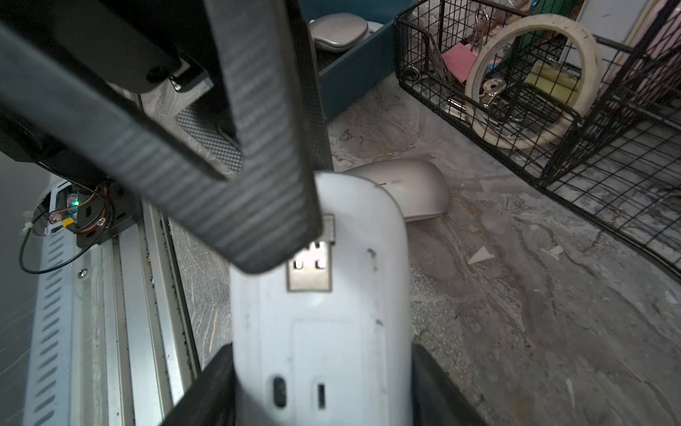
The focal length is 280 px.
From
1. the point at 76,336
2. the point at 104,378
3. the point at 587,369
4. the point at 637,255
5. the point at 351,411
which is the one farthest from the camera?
the point at 76,336

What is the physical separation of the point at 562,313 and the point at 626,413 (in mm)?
50

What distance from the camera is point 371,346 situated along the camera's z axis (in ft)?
0.26

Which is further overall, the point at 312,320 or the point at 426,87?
the point at 426,87

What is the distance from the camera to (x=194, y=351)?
228 millimetres

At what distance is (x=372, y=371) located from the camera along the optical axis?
77 mm

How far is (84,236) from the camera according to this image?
29.8 cm

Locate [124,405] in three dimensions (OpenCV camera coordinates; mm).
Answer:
(-166, 137, 215)

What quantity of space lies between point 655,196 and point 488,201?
11.0cm

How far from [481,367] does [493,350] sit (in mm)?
13

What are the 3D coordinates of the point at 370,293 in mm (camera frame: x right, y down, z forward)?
(8, 20, 78)

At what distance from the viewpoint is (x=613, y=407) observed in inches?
6.65

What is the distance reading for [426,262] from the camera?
0.23 metres

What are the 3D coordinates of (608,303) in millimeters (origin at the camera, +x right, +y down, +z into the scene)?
(171, 53, 193)

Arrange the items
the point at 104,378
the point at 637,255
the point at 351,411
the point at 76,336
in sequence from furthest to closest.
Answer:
the point at 76,336, the point at 104,378, the point at 637,255, the point at 351,411

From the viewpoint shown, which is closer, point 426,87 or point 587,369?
point 587,369

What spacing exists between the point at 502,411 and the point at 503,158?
0.582 feet

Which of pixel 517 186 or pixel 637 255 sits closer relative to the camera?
pixel 637 255

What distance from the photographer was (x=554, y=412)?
0.564ft

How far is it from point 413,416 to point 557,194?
0.22m

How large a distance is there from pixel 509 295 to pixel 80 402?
0.34m

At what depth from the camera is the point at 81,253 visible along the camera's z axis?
0.29m

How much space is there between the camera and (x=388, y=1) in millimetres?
359
